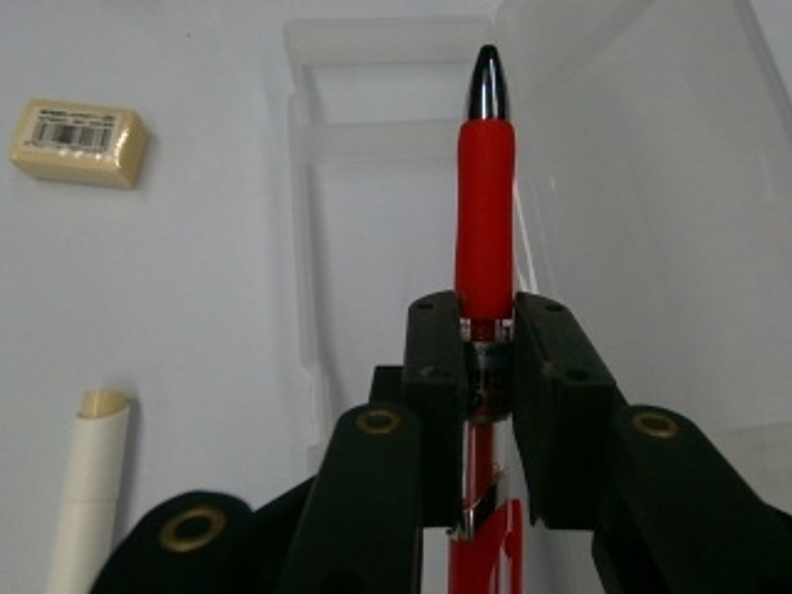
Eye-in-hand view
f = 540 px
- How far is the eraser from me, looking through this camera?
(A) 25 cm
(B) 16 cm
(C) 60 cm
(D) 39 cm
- (B)
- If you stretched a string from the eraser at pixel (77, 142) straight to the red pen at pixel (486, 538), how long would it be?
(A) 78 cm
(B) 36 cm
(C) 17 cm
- (C)
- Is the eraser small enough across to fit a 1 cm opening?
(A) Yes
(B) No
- (B)
